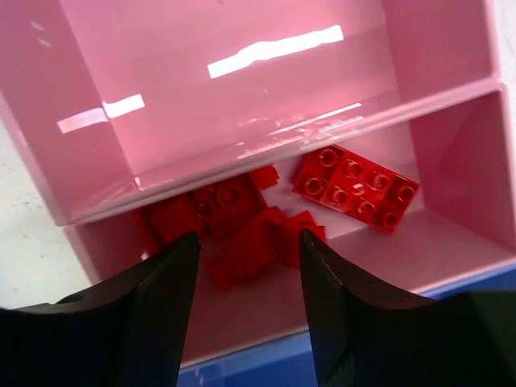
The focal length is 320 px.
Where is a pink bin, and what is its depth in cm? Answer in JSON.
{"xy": [139, 102], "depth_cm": 17.1}
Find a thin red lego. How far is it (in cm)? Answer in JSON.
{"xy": [337, 179], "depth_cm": 16.6}
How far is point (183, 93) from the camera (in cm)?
17.2
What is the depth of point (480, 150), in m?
0.132
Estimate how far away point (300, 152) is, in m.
0.114
